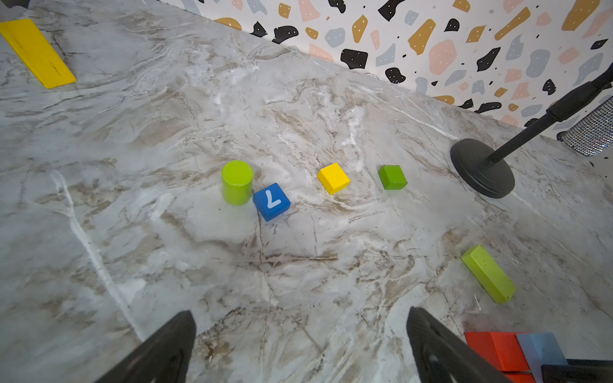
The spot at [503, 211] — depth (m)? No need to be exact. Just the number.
0.35
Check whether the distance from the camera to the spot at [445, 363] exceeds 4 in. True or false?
false
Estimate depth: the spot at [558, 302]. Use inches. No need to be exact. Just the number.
12
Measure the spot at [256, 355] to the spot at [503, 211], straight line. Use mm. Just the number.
417
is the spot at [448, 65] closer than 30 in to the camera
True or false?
true
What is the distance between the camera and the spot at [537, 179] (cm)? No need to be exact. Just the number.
43
